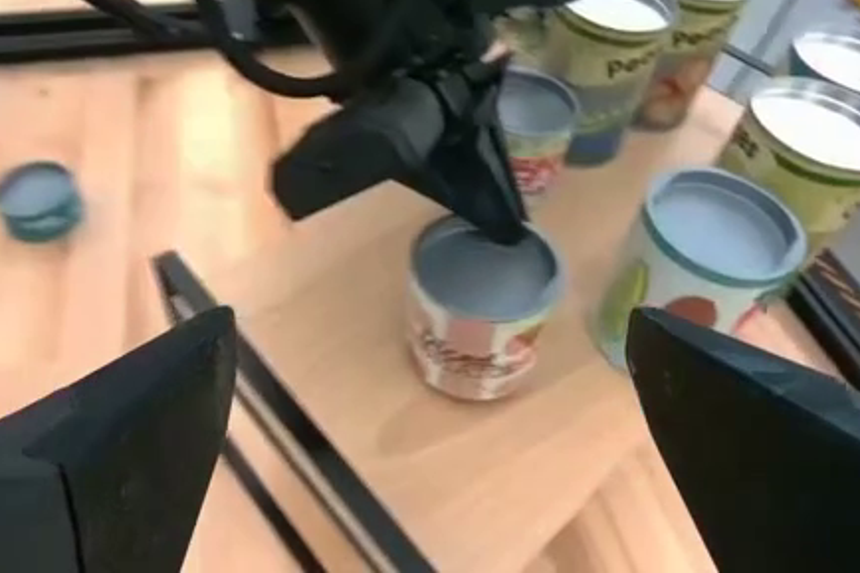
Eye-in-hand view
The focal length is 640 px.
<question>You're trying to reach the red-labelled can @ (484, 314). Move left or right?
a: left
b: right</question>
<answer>b</answer>
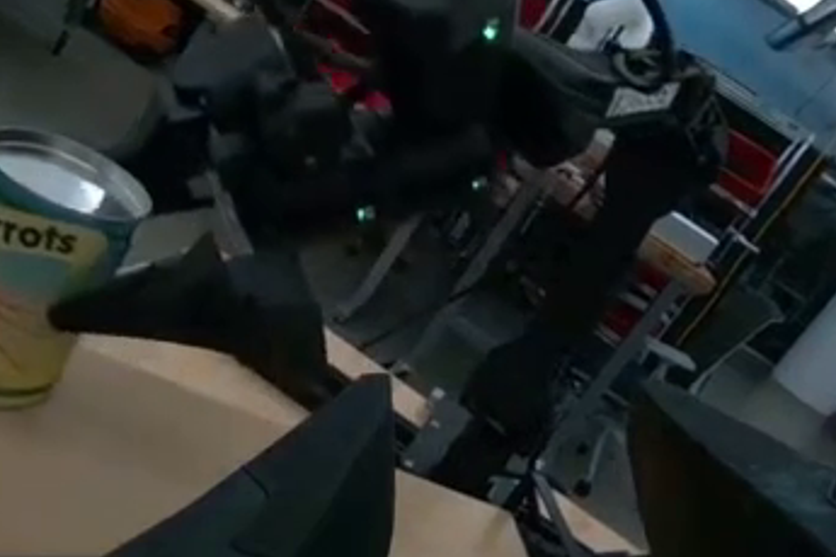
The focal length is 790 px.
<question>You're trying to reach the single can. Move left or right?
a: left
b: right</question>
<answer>a</answer>
